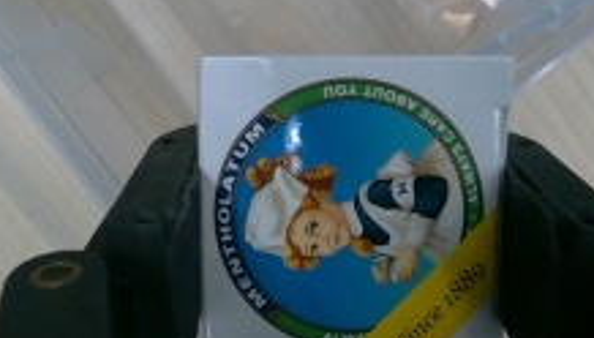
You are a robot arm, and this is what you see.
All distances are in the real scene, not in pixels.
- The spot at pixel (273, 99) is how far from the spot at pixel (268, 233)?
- 0.8 inches
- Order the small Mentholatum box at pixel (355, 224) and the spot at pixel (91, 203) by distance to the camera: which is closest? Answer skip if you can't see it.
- The small Mentholatum box at pixel (355, 224)
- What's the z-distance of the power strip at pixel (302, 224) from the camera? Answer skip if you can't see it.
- skip
